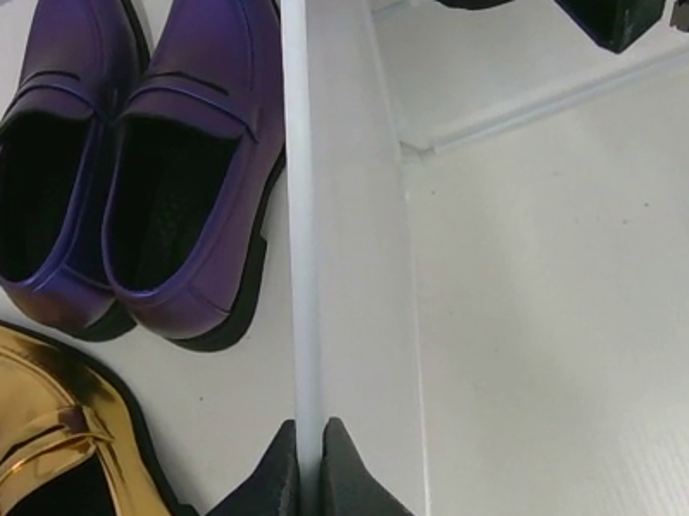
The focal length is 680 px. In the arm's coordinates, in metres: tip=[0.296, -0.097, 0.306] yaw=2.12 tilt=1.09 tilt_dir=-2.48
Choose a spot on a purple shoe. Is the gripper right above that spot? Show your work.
Purple shoe: at (202, 122)
Spot straight below the gripper: (413, 466)
Gap right in the picture ≈ -0.112 m
Gap up in the picture ≈ 0.200 m
Picture right, in the arm's axes = (cos(yaw), sin(yaw)) = (cos(2.12), sin(2.12)) = (-0.522, 0.853)
Picture up, in the arm's axes = (-sin(yaw), cos(yaw)) = (-0.853, -0.522)
Move = gap right × picture right + gap up × picture up = -0.112 × (-0.522, 0.853) + 0.200 × (-0.853, -0.522) = (-0.112, -0.200) m
Goal = tip + move = (0.296, -0.097) + (-0.112, -0.200) = (0.184, -0.297) m
Length of the move = √((-0.112)² + (-0.200)²) = 0.229 m
Lined up (within 0.02 m)? 0.229 ≥ 0.02, so no
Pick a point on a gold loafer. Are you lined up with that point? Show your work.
Gold loafer: at (54, 422)
Spot straight below the gripper: (413, 466)
Gap right in the picture ≈ -0.217 m
Gap up in the picture ≈ 0.027 m
Picture right, in the arm's axes = (cos(yaw), sin(yaw)) = (cos(2.12), sin(2.12)) = (-0.522, 0.853)
Picture up, in the arm's axes = (-sin(yaw), cos(yaw)) = (-0.853, -0.522)
Move = gap right × picture right + gap up × picture up = -0.217 × (-0.522, 0.853) + 0.027 × (-0.853, -0.522) = (0.090, -0.199) m
Goal = tip + move = (0.296, -0.097) + (0.090, -0.199) = (0.386, -0.296) m
Length of the move = √(0.090² + (-0.199)²) = 0.218 m
Lined up (within 0.02 m)? 0.218 ≥ 0.02, so no
